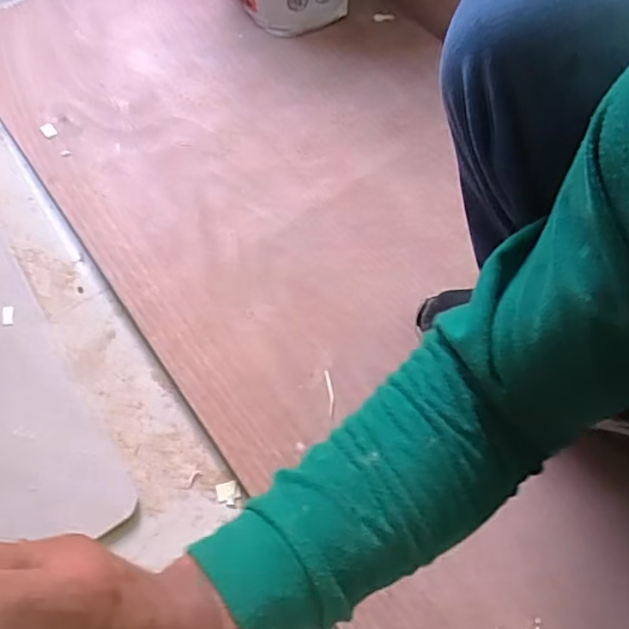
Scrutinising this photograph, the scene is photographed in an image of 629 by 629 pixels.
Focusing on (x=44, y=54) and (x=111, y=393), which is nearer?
(x=111, y=393)

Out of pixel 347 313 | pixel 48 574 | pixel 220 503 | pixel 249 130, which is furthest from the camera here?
pixel 249 130

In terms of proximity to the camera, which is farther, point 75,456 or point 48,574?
point 75,456

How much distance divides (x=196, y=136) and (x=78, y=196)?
17.9cm

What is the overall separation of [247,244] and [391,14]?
1.591ft

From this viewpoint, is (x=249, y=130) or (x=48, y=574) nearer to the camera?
(x=48, y=574)

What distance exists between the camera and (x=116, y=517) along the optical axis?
601 mm

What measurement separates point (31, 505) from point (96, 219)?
1.128 ft

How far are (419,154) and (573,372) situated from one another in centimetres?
55.2

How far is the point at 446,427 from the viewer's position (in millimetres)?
349

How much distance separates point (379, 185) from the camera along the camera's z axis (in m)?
0.774

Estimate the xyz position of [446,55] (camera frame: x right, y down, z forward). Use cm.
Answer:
(7.8, -15.6, 35.4)

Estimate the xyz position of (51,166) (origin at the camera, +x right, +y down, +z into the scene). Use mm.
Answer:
(-361, -204, 782)

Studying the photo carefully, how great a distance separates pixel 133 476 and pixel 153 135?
18.19 inches

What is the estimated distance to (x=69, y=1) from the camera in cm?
95.5

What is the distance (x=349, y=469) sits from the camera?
34.1 cm

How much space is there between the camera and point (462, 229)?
754 mm

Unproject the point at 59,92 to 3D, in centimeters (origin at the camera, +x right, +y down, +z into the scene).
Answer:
(-37.6, -32.8, 83.2)

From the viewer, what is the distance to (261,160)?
791mm

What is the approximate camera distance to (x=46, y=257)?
0.731 metres

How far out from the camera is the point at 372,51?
0.897 meters

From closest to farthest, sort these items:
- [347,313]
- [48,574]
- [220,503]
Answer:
[48,574]
[220,503]
[347,313]

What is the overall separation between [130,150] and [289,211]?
245 millimetres
